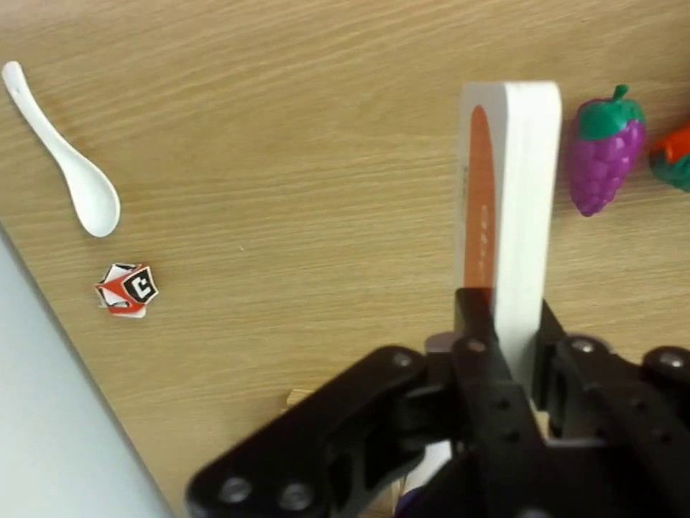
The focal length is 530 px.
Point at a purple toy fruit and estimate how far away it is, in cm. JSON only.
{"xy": [610, 124], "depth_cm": 29.6}
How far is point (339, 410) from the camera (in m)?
0.102
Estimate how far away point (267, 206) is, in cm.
41.4
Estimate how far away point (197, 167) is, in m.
0.409
